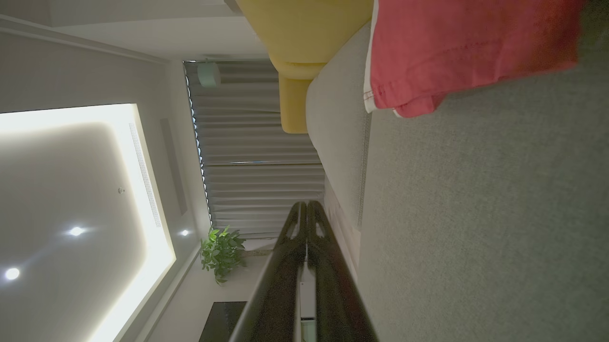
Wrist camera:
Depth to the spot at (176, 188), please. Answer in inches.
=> Approx. 140.3 in.
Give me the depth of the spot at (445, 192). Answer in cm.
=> Approx. 18.6 cm.
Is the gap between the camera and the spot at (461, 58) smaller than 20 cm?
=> Yep.
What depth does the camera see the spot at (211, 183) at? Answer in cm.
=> Approx. 391.4 cm.
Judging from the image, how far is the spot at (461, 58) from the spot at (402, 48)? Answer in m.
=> Approx. 0.050 m.
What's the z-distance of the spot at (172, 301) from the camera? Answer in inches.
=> Approx. 117.6 in.
